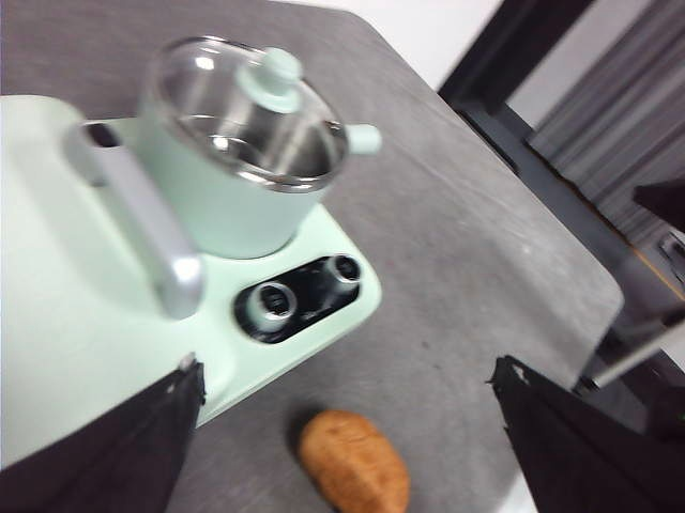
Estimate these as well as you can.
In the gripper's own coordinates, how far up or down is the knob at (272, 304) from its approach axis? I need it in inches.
Down 3.5 inches.
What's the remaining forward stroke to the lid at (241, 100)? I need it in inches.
10.5 inches.
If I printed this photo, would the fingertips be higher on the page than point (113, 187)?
No.
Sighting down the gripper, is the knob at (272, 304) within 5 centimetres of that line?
No.
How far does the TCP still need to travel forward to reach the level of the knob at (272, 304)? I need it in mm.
222 millimetres.
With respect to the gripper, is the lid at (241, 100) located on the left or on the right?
Left.
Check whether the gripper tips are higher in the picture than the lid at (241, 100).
No.
